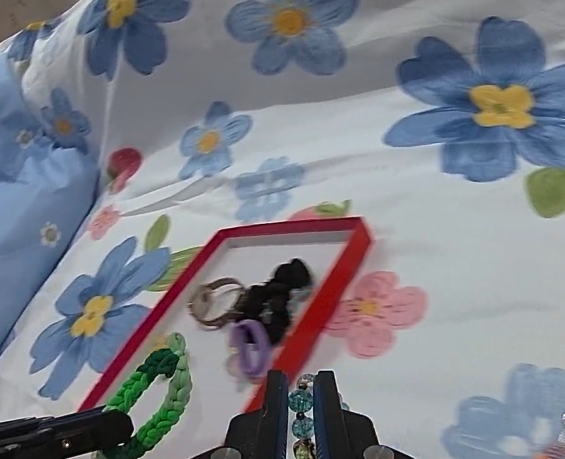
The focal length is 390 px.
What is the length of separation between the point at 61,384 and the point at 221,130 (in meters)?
0.43

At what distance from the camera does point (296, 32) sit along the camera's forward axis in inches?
19.02

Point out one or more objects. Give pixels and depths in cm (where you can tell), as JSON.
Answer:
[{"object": "beaded bracelet", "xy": [302, 435]}, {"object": "green bracelet", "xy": [154, 402]}, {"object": "floral cloth", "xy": [413, 163], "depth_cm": 39.1}]

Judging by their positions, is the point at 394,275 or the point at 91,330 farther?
the point at 91,330

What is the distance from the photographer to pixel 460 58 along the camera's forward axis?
0.42 metres

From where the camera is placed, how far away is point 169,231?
0.56 m

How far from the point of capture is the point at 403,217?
34.5cm

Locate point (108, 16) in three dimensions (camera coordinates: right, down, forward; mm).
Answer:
(-299, -378, 553)

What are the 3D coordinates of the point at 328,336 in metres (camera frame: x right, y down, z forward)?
(0.035, 0.082, 0.290)

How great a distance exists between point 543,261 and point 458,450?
151mm

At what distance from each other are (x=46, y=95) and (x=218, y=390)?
77.7 centimetres

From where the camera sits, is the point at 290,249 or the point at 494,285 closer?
the point at 494,285

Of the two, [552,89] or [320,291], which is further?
[552,89]

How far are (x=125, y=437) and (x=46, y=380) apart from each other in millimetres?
364

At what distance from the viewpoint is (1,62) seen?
76.7 centimetres

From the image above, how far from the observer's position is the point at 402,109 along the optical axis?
45.9cm

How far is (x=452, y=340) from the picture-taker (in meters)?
0.23

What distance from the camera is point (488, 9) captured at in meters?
0.38
